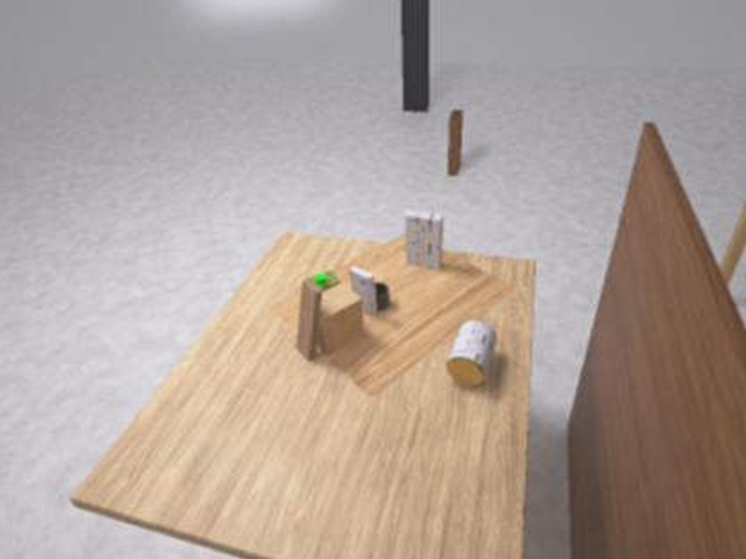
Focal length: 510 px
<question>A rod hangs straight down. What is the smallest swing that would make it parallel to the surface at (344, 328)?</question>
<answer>0°</answer>
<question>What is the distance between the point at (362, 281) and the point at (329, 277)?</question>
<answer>17 cm</answer>
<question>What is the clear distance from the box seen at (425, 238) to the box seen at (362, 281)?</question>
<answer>19 cm</answer>
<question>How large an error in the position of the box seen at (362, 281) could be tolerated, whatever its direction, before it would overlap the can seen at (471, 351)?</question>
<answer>20 cm</answer>
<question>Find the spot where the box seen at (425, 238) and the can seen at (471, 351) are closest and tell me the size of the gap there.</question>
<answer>25 cm</answer>
